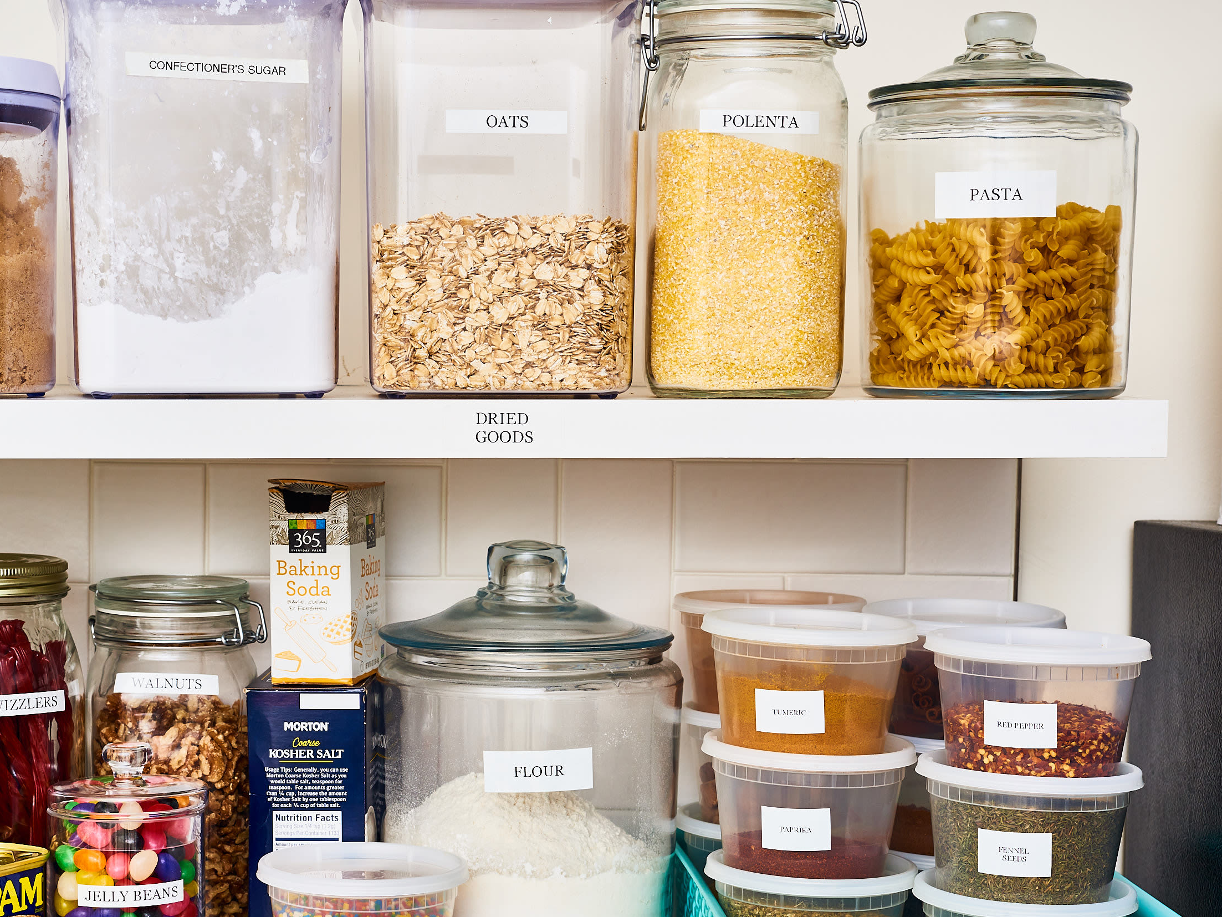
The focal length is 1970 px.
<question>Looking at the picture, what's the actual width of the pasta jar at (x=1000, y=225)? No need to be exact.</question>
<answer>about 15 cm</answer>
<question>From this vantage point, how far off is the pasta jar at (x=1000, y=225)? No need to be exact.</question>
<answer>about 108 cm</answer>
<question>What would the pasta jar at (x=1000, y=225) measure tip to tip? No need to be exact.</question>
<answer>about 22 cm</answer>
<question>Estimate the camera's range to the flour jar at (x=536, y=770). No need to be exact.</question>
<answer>about 116 cm</answer>
